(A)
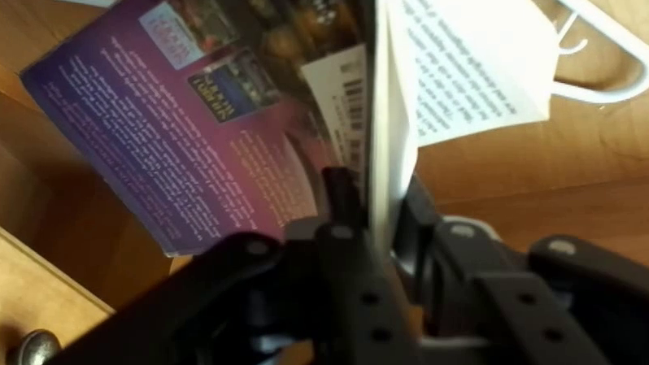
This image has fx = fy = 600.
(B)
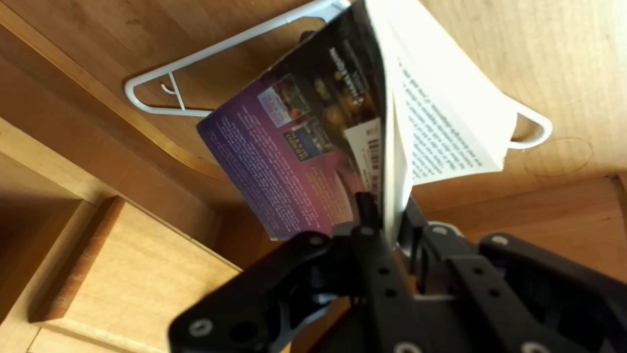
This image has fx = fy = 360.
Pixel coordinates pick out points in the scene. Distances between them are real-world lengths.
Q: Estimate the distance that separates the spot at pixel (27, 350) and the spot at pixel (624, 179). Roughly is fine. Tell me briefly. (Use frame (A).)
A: Close to 365 millimeters.
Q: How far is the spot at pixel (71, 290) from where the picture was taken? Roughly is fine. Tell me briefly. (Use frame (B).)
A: 200 millimeters or so.
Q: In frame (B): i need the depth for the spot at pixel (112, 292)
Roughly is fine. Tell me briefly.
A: The spot at pixel (112, 292) sits about 217 millimeters away.
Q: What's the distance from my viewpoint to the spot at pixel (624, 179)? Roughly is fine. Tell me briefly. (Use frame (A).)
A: The camera is 410 millimeters from the spot at pixel (624, 179).
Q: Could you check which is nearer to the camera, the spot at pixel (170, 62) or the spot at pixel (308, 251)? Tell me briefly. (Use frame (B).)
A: The spot at pixel (308, 251) is nearer the lens.
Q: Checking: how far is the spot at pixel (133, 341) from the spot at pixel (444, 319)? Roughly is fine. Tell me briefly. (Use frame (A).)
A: roughly 65 millimeters
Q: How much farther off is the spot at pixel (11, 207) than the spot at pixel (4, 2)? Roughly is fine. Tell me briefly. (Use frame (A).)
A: Close to 87 millimeters.
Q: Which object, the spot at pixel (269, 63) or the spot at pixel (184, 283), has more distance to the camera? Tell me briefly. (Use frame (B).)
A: Farther: the spot at pixel (269, 63)
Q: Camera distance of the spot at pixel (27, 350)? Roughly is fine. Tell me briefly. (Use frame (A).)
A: Roughly 219 millimeters.
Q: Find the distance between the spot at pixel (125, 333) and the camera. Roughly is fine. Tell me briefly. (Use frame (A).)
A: Its depth is about 94 millimeters.
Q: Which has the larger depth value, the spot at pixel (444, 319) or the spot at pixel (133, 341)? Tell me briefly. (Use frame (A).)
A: That would be the spot at pixel (444, 319).
